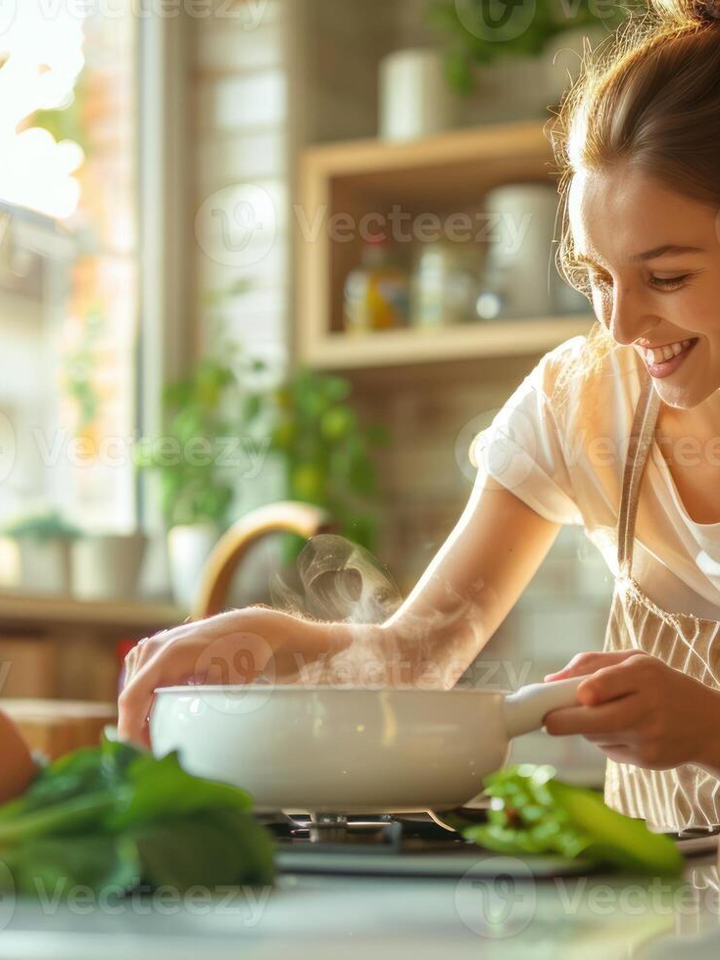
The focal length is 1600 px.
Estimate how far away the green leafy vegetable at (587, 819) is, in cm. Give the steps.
Edges: (465, 829), (683, 862)
True size ≈ 10.8 cm
Size in pixels = √((683 − 465)² + (862 − 829)²) = 220 px
Distance from the camera = focal length × true size ÷ size in pixels = 1600 × 10.8 ÷ 220 = 78.5 cm
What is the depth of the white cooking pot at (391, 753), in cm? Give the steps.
Edges: (152, 710), (574, 702)
True size ≈ 22.8 cm
Size in pixels = √((574 − 152)² + (710 − 702)²) = 422 px
Distance from the camera = focal length × true size ÷ size in pixels = 1600 × 22.8 ÷ 422 = 86.4 cm
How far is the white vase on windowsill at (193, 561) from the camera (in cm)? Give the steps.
Edges: (212, 524), (179, 606)
True size ≈ 17.9 cm
Size in pixels = √((212 − 179)² + (606 − 524)²) = 88 px
Distance from the camera = focal length × true size ÷ size in pixels = 1600 × 17.9 ÷ 88 = 325.5 cm
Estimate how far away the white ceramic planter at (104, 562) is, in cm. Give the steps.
Edges: (70, 565), (144, 565)
True size ≈ 14.2 cm
Size in pixels = 144 − 70 = 74 px
Distance from the camera = focal length × true size ÷ size in pixels = 1600 × 14.2 ÷ 74 = 307.0 cm
